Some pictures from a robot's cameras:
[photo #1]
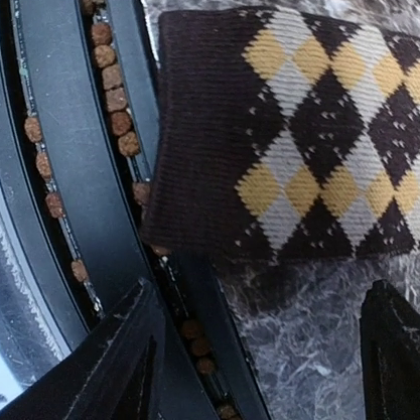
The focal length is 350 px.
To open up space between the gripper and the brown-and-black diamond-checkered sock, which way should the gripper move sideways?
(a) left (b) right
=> a
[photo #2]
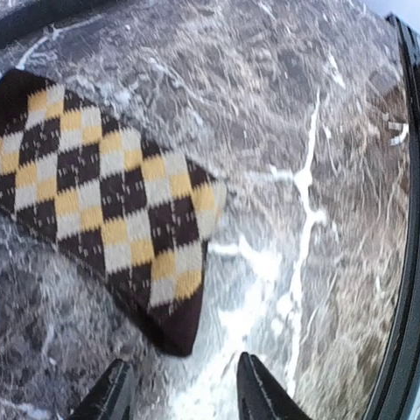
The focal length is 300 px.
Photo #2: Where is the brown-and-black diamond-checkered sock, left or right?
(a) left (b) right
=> a
